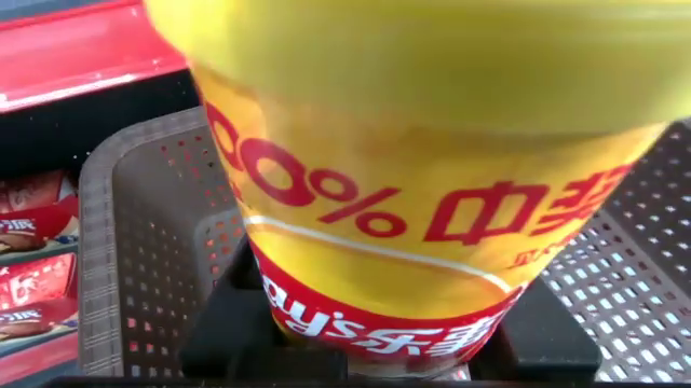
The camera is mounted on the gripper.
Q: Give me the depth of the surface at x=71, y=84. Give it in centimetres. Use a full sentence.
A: Seen from the camera, the surface at x=71, y=84 lies at a depth of 20.4 centimetres.
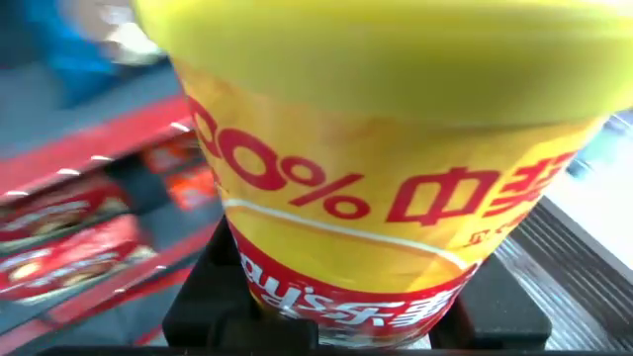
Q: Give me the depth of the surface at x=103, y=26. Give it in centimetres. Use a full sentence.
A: Seen from the camera, the surface at x=103, y=26 lies at a depth of 33.3 centimetres.
